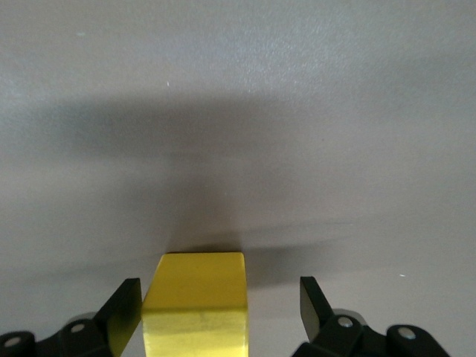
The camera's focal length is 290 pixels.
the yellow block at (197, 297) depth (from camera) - 13.2 centimetres
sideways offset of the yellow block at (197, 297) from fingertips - 0.9 centimetres left
